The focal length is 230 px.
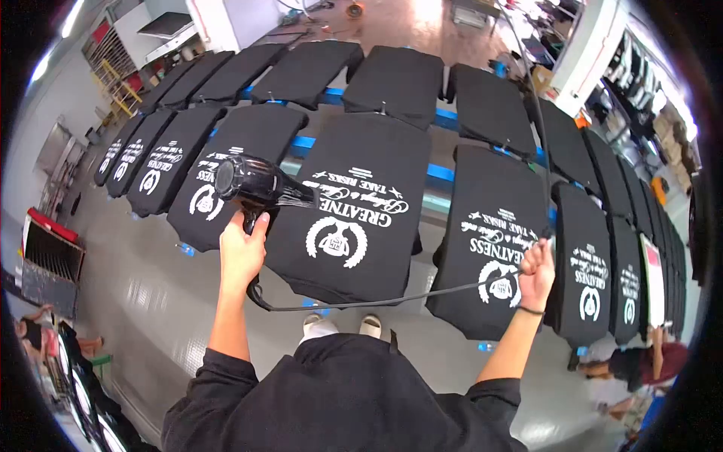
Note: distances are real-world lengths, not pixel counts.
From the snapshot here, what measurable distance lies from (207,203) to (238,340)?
0.614m

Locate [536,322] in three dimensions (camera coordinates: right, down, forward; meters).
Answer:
(0.342, 0.179, 0.307)

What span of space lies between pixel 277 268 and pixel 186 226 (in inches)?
17.60

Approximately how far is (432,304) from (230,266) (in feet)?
1.714

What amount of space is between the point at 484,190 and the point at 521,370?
0.575 metres

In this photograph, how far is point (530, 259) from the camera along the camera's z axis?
1.151 feet

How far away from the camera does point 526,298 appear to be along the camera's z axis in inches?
13.03

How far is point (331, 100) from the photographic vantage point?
94.1 cm

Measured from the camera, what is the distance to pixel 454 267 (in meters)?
0.615

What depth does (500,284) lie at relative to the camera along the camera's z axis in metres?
0.577

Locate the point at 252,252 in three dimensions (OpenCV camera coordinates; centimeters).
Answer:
(-15.2, 3.8, 31.7)

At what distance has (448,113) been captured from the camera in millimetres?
902

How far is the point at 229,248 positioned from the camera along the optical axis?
0.301 m

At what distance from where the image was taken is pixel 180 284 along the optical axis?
53.39 inches

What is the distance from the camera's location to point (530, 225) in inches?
25.28

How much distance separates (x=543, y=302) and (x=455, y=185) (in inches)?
19.82

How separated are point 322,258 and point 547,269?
55.2 cm

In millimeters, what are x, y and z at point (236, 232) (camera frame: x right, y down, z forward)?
(-179, 8, 318)
